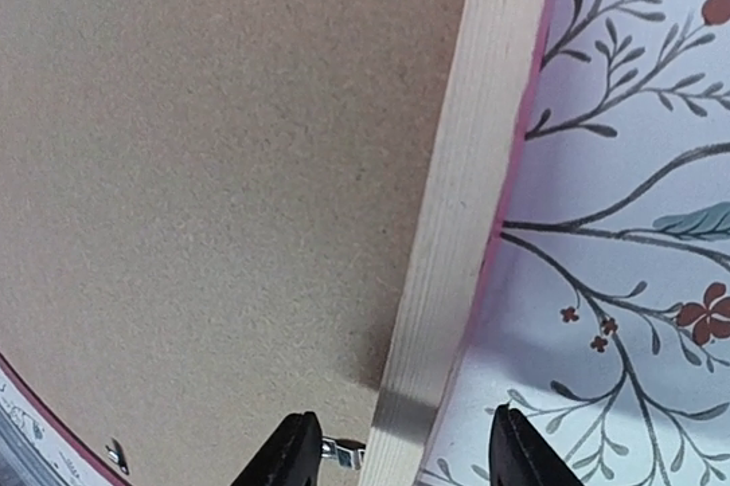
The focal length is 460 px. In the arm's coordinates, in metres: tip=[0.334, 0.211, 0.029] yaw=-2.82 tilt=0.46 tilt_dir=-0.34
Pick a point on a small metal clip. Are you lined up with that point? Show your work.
Small metal clip: at (344, 450)
Spot straight below the gripper: (414, 414)
Error right in the image ~ -0.026 m
Error up in the image ~ -0.026 m
Image right, in the arm's axes = (cos(yaw), sin(yaw)) = (cos(-2.82), sin(-2.82)) = (-0.949, -0.316)
Image up, in the arm's axes = (-sin(yaw), cos(yaw)) = (0.316, -0.949)
Move = error right * image right + error up * image up = -0.026 * (-0.949, -0.316) + (-0.026) * (0.316, -0.949) = (0.016, 0.033) m
Goal = tip + move = (0.334, 0.211) + (0.016, 0.033) = (0.350, 0.244) m
Distance to move = sqrt(0.016**2 + 0.033**2) = 0.037 m
Lined up (within 0.02 m)? 0.037 >= 0.02, so no
